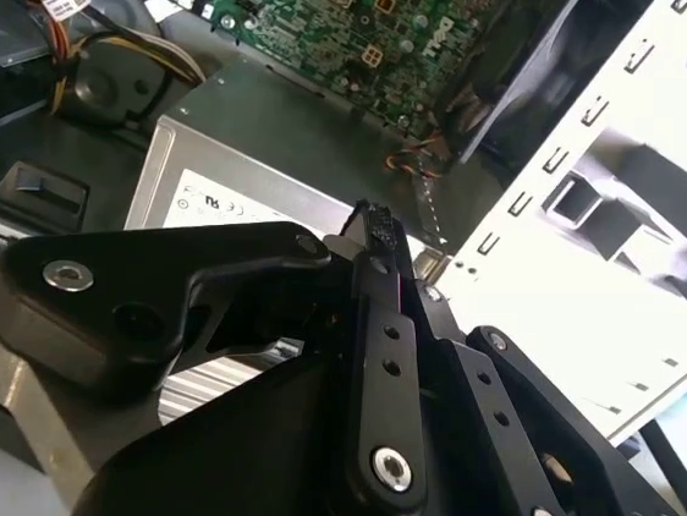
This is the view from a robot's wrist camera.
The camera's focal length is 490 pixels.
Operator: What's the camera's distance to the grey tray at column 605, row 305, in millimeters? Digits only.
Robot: 436
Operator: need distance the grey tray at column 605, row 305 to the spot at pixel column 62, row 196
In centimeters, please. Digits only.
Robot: 43.2
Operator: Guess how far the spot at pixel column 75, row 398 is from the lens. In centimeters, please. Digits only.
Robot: 6.7
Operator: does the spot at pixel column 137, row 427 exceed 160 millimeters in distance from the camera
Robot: No
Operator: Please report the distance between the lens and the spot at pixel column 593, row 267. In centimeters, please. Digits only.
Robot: 41.4
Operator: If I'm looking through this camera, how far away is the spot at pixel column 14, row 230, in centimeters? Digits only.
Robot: 22.1
